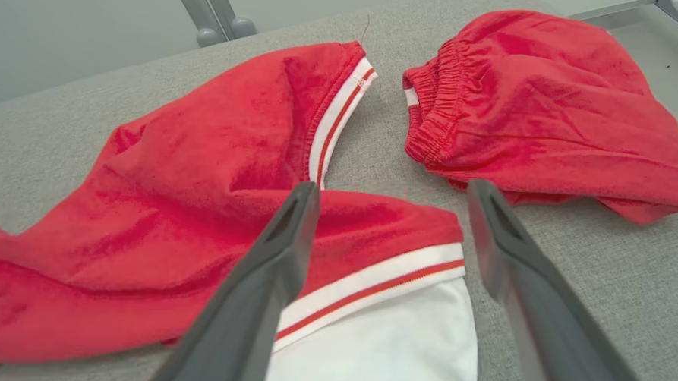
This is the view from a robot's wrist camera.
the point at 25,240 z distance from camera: 9.3 inches
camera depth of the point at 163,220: 9.4 inches
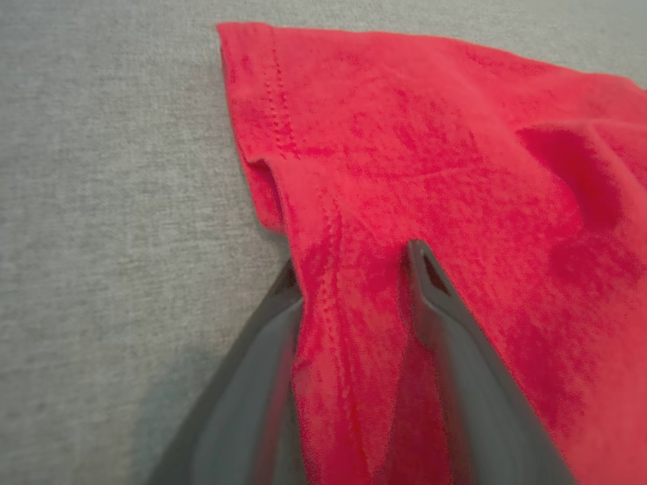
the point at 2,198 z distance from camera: 3.1 inches
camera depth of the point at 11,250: 3.0 inches
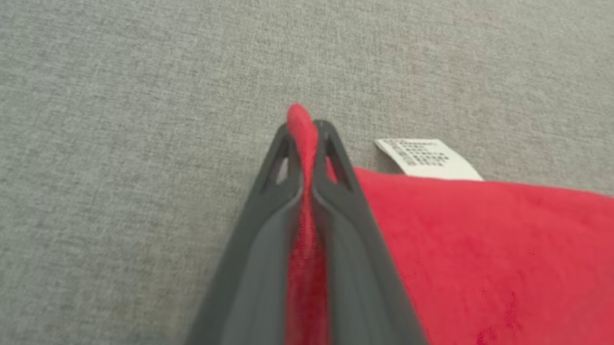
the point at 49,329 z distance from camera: 3.9 inches
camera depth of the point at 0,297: 3.9 inches
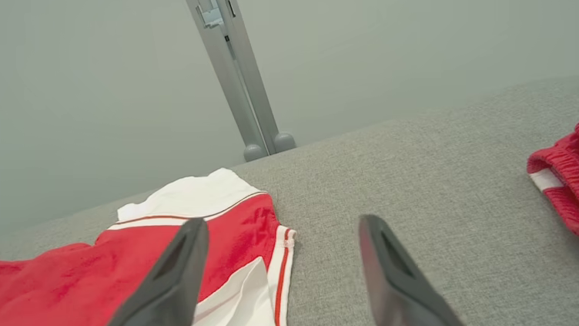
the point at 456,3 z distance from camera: 23.0 inches
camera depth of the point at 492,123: 14.3 inches
